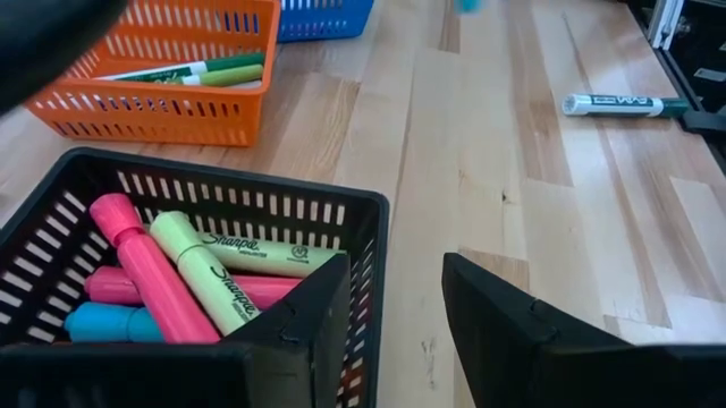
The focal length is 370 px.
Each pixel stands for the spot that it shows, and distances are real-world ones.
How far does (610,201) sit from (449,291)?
0.24 metres

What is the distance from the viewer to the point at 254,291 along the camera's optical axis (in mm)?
180

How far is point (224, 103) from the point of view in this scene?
0.21 metres

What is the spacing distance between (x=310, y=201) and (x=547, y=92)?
0.28 m

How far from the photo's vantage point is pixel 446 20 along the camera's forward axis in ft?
1.31

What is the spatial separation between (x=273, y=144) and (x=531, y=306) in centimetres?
22.3

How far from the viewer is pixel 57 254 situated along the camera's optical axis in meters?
0.16

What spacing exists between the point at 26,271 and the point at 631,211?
0.36 m

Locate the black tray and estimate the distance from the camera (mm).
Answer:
(273, 215), 191 mm

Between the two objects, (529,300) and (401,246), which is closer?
(529,300)

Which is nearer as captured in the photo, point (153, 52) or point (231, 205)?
point (231, 205)

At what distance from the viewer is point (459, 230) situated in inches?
9.44

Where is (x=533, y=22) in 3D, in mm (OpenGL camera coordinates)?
(198, 218, -428)

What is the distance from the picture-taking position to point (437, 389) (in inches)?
7.17

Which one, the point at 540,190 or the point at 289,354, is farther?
the point at 540,190

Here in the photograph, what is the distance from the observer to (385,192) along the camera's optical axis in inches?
9.85

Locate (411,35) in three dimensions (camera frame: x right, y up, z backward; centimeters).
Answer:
(4.7, 17.6, -37.4)

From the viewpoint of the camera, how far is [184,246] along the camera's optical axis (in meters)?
0.17
